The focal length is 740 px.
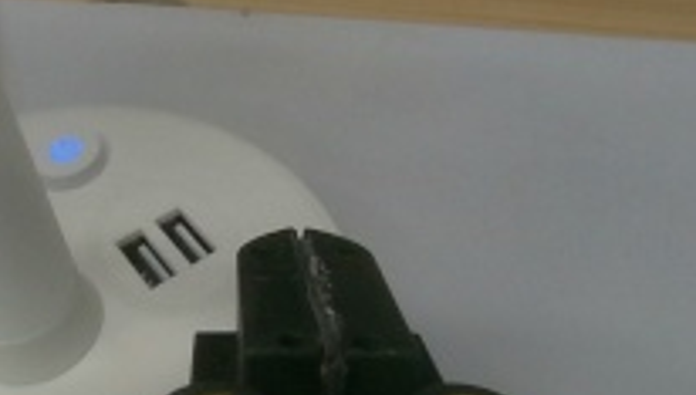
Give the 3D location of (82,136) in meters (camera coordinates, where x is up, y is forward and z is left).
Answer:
(0.013, 0.146, 0.055)

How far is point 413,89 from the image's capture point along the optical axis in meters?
0.21

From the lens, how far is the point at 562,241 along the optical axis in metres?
0.18

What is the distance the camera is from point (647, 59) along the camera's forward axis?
0.730 feet

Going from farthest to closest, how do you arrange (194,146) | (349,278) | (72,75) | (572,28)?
1. (572,28)
2. (72,75)
3. (194,146)
4. (349,278)

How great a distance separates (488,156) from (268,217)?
76mm

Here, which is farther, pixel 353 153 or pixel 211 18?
pixel 211 18

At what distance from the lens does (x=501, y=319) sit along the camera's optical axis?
163 mm

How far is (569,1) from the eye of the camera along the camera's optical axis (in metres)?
0.27

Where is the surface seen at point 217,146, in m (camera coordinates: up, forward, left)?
(0.010, 0.150, 0.027)

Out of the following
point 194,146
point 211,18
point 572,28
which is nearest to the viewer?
point 194,146

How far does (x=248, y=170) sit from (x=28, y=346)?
57 millimetres

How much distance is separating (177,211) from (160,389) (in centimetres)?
3.8

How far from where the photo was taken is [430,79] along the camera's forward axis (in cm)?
21.3

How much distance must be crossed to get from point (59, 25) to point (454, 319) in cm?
15.3

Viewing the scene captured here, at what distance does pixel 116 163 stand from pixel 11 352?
0.161 ft

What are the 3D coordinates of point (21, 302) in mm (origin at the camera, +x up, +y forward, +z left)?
(-15, 100, 47)

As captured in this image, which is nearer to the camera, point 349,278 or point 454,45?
point 349,278

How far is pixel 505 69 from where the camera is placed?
0.711 feet

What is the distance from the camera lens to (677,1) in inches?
10.80

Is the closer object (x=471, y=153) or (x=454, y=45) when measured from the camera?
(x=471, y=153)

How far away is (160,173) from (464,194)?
78 millimetres

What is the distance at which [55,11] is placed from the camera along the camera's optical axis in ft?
0.75
